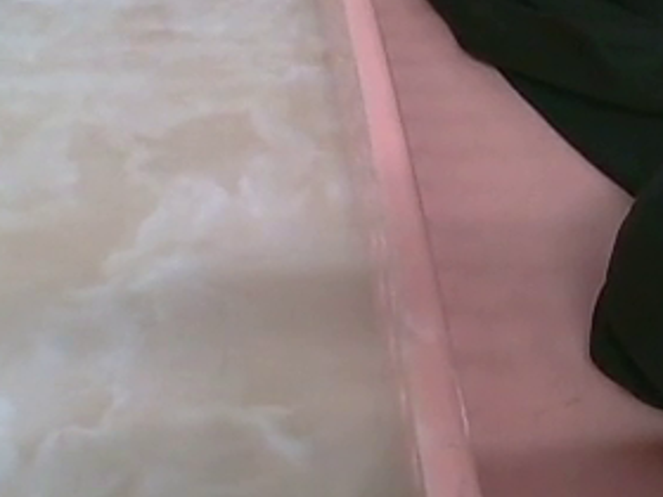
Prompt: Depth check: which is nearer the camera, the point at column 519, row 301 or the point at column 368, row 495?
Response: the point at column 368, row 495

Prompt: Depth check: which is nearer the camera, the point at column 268, row 226 or the point at column 436, row 48?
Response: the point at column 268, row 226

Prompt: Report the depth value at the point at column 147, row 34. Roughly is fine.
Response: approx. 0.32 meters

Prompt: What's the z-distance of the point at column 190, row 133 from the camera? Roughly is fine.
Response: approx. 0.28 meters

Prompt: Is the separation between the point at column 39, row 46 and the camera under 0.2 meters?
Response: no

Prompt: Quick check: how far is the point at column 147, row 34 from the point at column 39, row 46? Roughly is fine.
Response: approx. 0.04 meters

Prompt: how far is the point at column 268, row 226 from the point at column 436, row 48 in real life
Roughly is fine.
Response: approx. 0.09 meters

